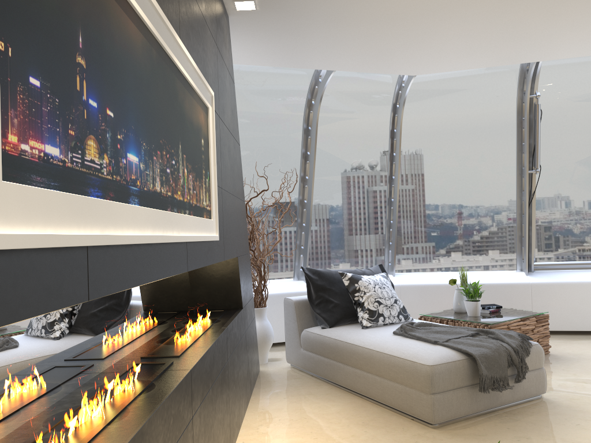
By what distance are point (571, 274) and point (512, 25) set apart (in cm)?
348

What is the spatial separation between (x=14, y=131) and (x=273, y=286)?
17.9ft

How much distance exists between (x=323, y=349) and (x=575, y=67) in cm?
428

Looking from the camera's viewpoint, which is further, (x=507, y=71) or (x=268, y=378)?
(x=507, y=71)

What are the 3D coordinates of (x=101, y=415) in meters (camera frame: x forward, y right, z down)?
(1.56, -0.59, 0.59)

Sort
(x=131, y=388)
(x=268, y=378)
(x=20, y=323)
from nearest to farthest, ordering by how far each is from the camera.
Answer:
(x=20, y=323) → (x=131, y=388) → (x=268, y=378)

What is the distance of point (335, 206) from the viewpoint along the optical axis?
657cm

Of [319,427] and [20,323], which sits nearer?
[20,323]

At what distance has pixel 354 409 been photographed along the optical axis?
3.77m

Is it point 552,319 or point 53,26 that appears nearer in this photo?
point 53,26

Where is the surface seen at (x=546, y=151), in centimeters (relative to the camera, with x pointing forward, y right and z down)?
(622, 305, -85)

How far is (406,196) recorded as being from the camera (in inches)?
265

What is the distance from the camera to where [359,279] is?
475 centimetres

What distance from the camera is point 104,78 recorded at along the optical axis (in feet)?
4.16

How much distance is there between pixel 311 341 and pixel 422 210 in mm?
2867

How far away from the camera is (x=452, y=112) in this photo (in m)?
6.33

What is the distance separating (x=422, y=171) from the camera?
21.7 ft

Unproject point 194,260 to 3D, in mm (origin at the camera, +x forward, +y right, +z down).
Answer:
(2249, -443, 171)

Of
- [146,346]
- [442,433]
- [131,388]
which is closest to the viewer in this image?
[131,388]

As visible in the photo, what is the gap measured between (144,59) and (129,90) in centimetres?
21

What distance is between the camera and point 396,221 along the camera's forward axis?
6565mm

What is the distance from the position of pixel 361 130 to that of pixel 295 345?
2.89 metres

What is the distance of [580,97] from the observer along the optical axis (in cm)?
597
